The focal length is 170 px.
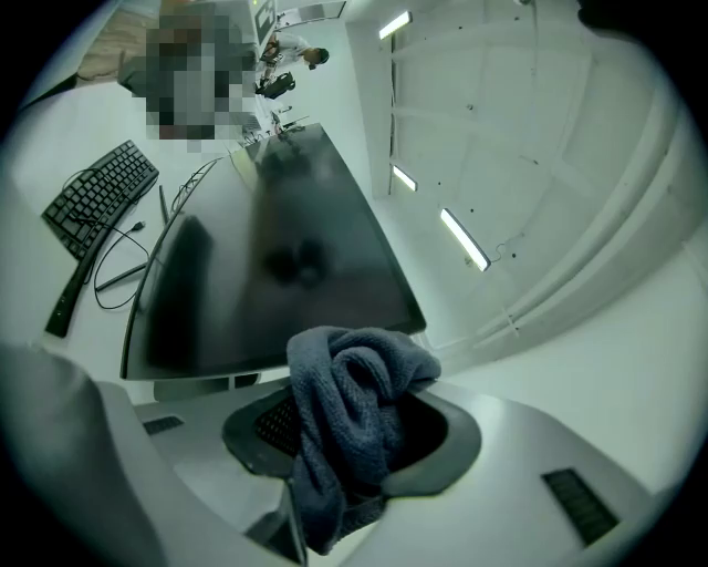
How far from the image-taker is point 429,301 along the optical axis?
3.224 metres

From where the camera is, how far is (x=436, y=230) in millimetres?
3632

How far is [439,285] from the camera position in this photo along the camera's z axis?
340.8 cm

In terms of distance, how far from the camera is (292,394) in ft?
0.200

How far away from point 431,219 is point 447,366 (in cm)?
325.2

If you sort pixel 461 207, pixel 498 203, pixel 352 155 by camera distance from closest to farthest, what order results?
pixel 498 203, pixel 461 207, pixel 352 155

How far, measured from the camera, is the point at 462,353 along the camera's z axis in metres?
2.486

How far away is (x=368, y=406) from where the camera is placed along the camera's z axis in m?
0.057

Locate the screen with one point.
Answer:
(267,267)

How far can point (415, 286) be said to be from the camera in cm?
347.4

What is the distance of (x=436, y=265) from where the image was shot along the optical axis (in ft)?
12.226

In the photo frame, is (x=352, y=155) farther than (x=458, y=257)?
Yes

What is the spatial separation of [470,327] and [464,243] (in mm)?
1724

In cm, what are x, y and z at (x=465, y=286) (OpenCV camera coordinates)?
(223.5, -3.2, 300.6)

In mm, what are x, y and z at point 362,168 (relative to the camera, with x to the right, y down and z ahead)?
(252, -3679, 4526)

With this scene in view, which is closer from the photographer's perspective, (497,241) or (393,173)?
(497,241)

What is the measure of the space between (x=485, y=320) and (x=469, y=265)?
1155mm

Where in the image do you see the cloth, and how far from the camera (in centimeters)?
(344, 389), 5.9 centimeters

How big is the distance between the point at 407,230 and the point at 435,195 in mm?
1226
